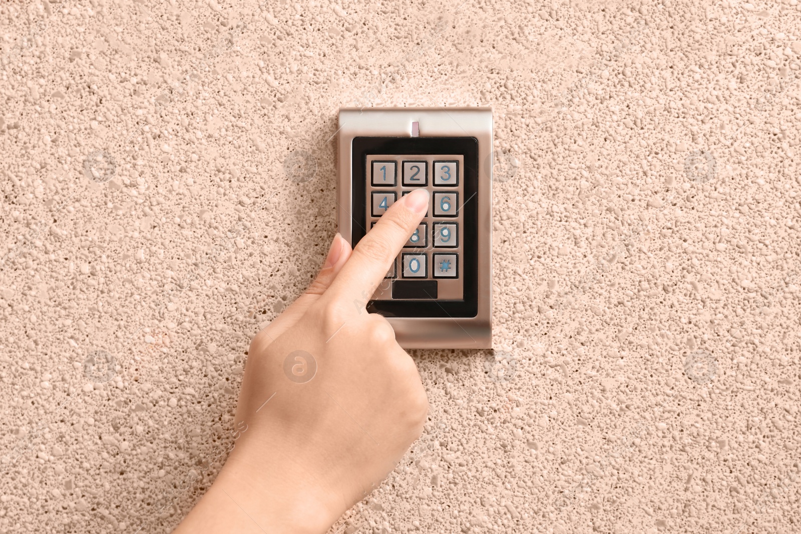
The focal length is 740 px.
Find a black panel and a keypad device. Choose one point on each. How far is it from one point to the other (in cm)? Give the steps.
Black panel: pixel (466, 228), depth ~ 36.5 cm
Keypad device: pixel (447, 226), depth ~ 36.2 cm
Difference across the image ~ 1.0 cm
Depth difference = 36.5 - 36.2 = 0.3 cm
Total distance = sqrt(difference across the image**2 + depth difference**2) = sqrt(1.0**2 + 0.3**2) = 1.0 cm
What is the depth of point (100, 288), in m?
0.38
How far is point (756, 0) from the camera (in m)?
0.38
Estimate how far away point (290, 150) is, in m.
0.38
